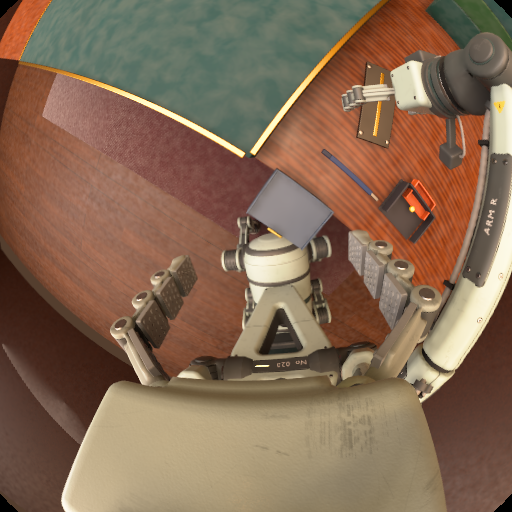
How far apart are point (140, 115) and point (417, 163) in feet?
4.845

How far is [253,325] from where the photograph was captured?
0.624 metres

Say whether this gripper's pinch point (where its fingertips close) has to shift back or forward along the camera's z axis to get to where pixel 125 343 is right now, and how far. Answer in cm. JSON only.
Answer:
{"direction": "back", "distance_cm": 6.4}

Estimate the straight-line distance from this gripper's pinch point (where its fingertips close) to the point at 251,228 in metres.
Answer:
1.022

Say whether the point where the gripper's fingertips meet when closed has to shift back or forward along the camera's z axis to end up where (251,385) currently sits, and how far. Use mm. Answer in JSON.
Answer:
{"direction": "back", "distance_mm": 104}

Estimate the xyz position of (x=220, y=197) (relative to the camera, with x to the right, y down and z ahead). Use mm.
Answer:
(-217, -358, 1244)

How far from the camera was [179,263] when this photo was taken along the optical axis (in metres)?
0.142

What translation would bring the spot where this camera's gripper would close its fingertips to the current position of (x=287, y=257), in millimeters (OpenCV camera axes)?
(103, 5, 594)

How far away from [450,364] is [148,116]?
1.564m

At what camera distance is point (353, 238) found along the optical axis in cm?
12.7

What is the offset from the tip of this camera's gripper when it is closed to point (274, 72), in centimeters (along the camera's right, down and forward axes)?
(2.3, -31.9, 11.8)

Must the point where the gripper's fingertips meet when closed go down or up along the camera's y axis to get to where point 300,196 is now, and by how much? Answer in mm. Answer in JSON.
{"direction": "up", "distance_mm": 131}

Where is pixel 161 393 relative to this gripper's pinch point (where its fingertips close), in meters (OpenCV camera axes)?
(-0.032, 0.034, -0.108)

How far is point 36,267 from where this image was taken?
5.762 ft

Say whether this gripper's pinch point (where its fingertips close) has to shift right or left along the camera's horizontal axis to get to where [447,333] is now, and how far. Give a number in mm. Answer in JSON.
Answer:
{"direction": "right", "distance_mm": 121}

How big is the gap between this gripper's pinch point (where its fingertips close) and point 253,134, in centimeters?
27.6

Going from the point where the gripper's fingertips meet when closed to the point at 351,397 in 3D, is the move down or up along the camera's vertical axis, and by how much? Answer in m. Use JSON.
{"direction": "down", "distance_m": 0.028}

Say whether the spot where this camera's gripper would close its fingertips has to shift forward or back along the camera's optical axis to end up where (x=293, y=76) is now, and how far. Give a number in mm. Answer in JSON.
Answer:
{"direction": "forward", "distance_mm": 119}

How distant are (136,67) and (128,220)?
4.354ft

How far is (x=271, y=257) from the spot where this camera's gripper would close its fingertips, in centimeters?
59.8
